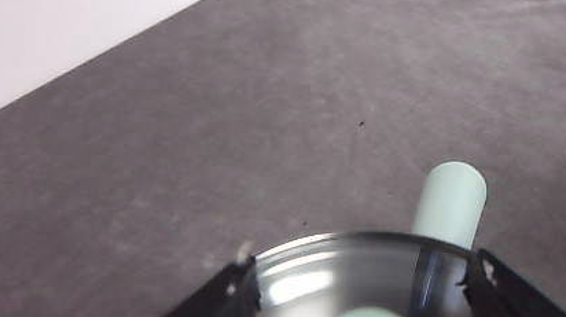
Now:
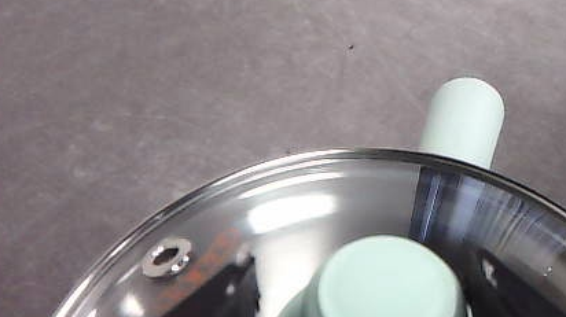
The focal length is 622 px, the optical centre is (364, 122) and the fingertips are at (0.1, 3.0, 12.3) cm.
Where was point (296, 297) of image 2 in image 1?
out of view
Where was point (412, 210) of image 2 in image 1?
[412, 281]
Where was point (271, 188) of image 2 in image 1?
[287, 267]
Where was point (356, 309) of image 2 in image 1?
out of view
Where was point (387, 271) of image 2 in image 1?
out of view
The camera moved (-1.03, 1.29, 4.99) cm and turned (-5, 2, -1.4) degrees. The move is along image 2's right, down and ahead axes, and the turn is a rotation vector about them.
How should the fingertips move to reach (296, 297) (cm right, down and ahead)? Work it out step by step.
Same point in image 1: out of view, so can't triangulate
Depth ≈ 13.2 cm
Right of the camera = (x - centre x) × depth / focal length = (296 - 364) × 13.2 / 622 = -1.4 cm
Down from the camera = (y - centre y) × depth / focal length = (297 - 122) × 13.2 / 622 = 3.7 cm
Offset = (right, down, depth) - fingertips = (-1.4, 3.7, 13.2) - (0.1, 3.0, 12.3) = (-1.5, 0.7, 0.9) cm
Between the fingers? maybe
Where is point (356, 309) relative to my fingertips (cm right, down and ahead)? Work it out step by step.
Same point in image 1: out of view, so can't triangulate
Depth ≈ 11.2 cm
Right of the camera = (x - centre x) × depth / focal length = (356 - 364) × 11.2 / 622 = -0.1 cm
Down from the camera = (y - centre y) × depth / focal length = (309 - 122) × 11.2 / 622 = 3.4 cm
Offset = (right, down, depth) - fingertips = (-0.1, 3.4, 11.2) - (0.1, 3.0, 12.3) = (-0.2, 0.4, -1.1) cm
Between the fingers? yes
